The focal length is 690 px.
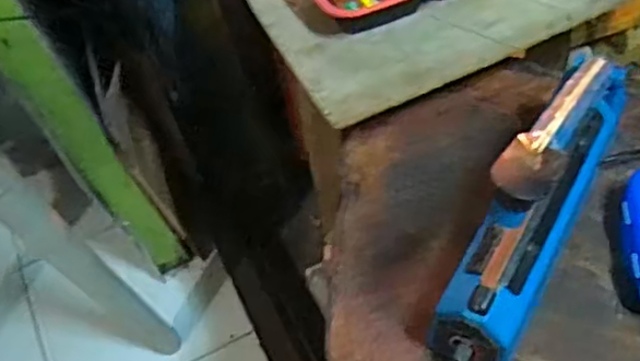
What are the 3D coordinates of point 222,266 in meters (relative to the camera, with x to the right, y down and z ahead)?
(-0.199, 0.186, 1.518)

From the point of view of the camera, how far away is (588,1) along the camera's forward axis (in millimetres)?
725

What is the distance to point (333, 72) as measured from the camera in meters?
0.71

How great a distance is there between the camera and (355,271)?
631 millimetres

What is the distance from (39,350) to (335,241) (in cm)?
102.3

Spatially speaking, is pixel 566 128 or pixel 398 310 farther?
pixel 398 310

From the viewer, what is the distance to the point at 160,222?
1371 mm

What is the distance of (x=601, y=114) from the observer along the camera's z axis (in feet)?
1.97

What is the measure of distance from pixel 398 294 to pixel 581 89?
0.790 ft

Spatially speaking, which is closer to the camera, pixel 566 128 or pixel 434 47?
pixel 566 128

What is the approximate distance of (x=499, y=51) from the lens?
70.4 centimetres

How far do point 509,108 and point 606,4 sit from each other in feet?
0.55

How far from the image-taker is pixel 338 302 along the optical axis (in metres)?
0.62

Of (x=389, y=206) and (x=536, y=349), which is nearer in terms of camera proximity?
(x=536, y=349)

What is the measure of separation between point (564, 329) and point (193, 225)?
103.8 cm

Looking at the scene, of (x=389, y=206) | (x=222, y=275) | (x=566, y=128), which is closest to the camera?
(x=566, y=128)

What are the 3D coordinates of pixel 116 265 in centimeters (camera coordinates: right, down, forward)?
(-40.0, 17.4, 146.5)

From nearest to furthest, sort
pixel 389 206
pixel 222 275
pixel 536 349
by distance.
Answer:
1. pixel 536 349
2. pixel 389 206
3. pixel 222 275

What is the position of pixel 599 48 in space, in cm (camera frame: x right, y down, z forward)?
(73.2, -34.4, 171.3)

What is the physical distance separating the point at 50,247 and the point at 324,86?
927 mm

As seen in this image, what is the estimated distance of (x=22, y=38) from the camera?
1.01 metres

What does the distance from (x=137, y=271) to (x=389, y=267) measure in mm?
955

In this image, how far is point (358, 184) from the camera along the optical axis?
27.23 inches
